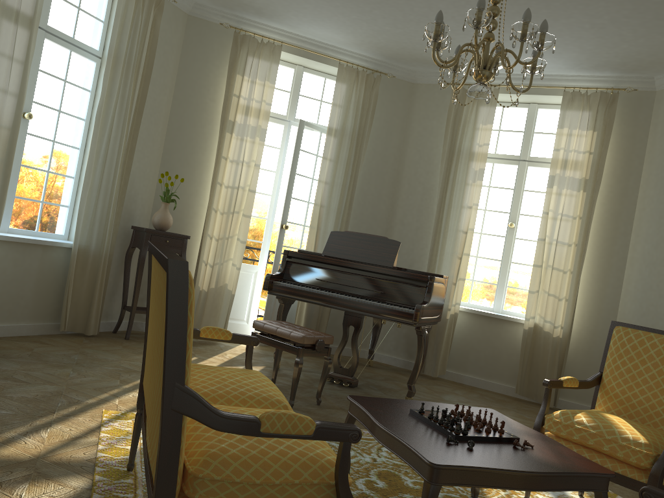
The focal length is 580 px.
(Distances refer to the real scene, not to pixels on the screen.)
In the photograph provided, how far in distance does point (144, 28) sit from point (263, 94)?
144 centimetres

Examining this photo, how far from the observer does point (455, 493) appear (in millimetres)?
3154

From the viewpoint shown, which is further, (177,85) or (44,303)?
(177,85)

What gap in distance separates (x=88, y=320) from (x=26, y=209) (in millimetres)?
1167

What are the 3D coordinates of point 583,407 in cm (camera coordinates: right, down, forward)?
(265, 167, 606)

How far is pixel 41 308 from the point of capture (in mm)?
5200

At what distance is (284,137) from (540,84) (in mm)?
3021

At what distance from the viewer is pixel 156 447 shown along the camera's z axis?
167cm

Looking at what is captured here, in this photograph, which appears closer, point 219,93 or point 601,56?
point 601,56

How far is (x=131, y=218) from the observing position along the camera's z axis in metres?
6.00

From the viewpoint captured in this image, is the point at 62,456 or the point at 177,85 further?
the point at 177,85

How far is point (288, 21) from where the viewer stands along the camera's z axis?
6.25 meters

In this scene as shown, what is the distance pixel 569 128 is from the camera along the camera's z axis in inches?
245

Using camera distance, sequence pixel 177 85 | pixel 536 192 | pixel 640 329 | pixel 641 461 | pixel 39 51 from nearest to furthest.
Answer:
pixel 641 461 < pixel 640 329 < pixel 39 51 < pixel 177 85 < pixel 536 192

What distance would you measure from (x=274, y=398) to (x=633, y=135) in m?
5.41

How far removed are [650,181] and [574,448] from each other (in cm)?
396

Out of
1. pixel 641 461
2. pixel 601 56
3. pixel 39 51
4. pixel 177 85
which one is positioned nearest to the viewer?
pixel 641 461

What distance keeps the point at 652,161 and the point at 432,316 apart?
3006 mm

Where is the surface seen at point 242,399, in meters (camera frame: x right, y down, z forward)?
(-0.35, 0.59, 2.26)

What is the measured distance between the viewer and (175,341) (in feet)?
4.87

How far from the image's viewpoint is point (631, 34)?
515 cm

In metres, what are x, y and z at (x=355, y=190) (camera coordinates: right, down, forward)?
(0.28, -0.69, 6.78)

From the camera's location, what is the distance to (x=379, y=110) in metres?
7.07
